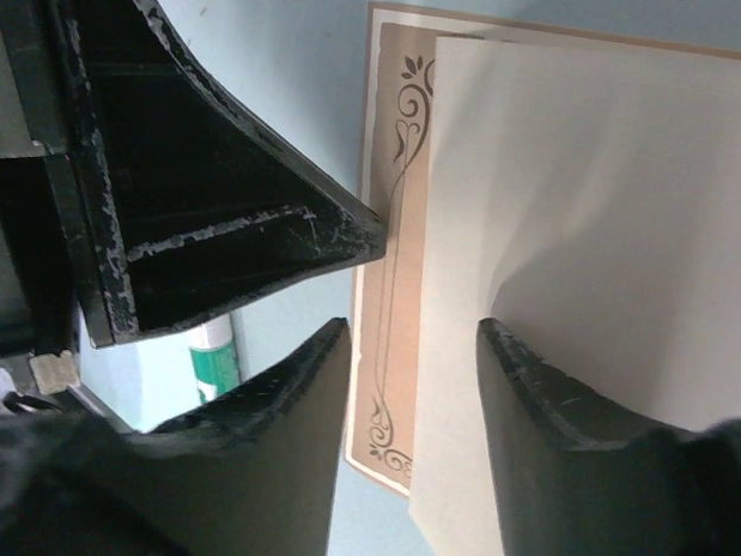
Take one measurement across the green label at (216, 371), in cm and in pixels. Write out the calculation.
Real size ≈ 1.9 cm
Edges: (195, 376), (236, 367)
Size in pixels = √((236 − 195)² + (376 − 367)²) = 42 px
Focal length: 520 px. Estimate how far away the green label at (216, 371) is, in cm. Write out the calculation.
Distance from the camera = focal length × real size / size in pixels = 520 × 1.9 / 42 = 23.5 cm
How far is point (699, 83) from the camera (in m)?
0.110
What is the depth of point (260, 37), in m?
0.172
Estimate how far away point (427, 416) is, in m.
0.193
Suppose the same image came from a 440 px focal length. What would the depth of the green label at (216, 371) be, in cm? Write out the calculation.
Distance from the camera = focal length × real size / size in pixels = 440 × 1.9 / 42 = 19.9 cm
